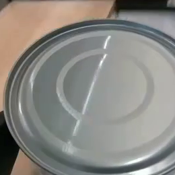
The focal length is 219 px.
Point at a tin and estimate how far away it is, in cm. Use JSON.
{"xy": [108, 102], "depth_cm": 8.8}
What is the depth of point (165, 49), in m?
0.097
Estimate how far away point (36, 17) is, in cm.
34.4
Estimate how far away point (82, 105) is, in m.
0.088
